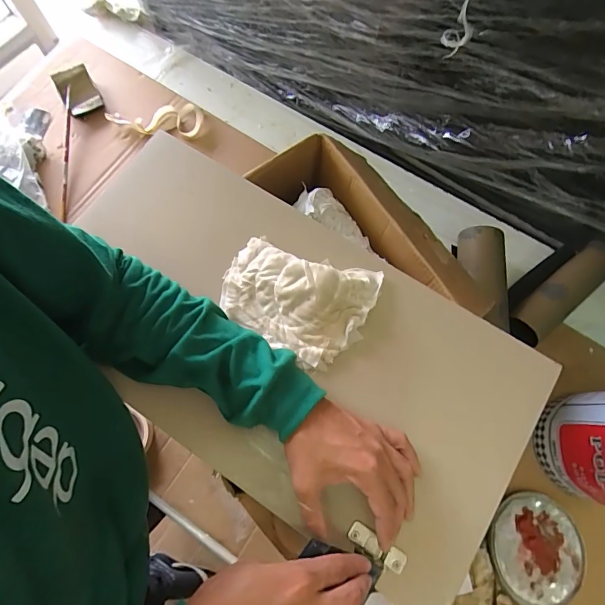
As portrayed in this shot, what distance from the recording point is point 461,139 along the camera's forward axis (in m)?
0.667

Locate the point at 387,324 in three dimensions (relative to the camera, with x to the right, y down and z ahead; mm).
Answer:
(100, 26, 462)

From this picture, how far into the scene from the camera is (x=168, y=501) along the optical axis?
623 millimetres

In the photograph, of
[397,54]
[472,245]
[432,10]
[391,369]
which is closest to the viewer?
[391,369]

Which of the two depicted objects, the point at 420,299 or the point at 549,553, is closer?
the point at 420,299

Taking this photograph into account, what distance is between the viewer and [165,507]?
2.045ft

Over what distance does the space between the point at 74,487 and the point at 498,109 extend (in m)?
0.719

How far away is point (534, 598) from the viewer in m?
0.569

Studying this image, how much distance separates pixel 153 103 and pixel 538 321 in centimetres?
84.2

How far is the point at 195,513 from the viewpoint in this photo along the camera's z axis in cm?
62.0

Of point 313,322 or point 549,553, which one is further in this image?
point 549,553

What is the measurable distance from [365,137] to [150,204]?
0.458m

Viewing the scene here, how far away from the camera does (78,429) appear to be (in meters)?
0.391

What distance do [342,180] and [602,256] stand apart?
46.3cm

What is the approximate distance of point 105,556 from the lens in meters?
0.458

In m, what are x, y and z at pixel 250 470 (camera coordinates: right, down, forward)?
(-0.055, 0.179, 0.418)

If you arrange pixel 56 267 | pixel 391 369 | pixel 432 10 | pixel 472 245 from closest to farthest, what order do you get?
1. pixel 56 267
2. pixel 391 369
3. pixel 432 10
4. pixel 472 245

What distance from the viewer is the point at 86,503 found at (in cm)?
42.1

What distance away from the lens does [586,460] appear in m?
0.537

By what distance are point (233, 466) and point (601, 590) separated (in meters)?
0.650

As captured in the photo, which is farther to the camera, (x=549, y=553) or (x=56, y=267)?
(x=549, y=553)

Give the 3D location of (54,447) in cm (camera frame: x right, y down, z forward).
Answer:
(-22.0, 12.8, 34.9)

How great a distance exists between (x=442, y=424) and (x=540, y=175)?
18.23 inches
